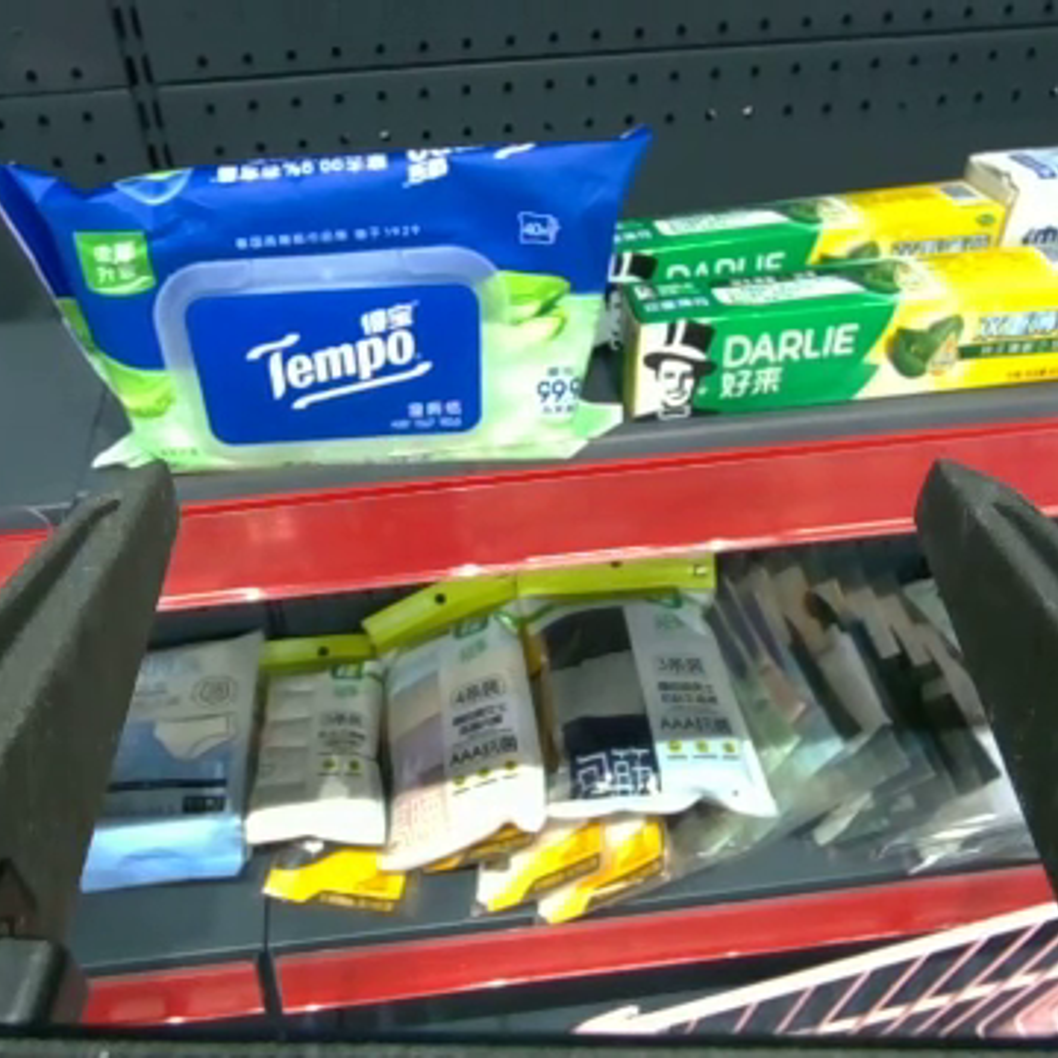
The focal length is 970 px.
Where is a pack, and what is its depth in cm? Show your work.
Pixel: (330, 310)
Opposite edges: (67, 322), (604, 294)
Size in pixels = √((604 − 67)² + (322 − 294)²) = 538 px
Physical size ≈ 18.9 cm
Depth = focal length × physical size ÷ size in pixels = 970 × 18.9 ÷ 538 = 34.1 cm
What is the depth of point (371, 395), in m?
0.352
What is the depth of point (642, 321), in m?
0.380
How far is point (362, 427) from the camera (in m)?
0.361
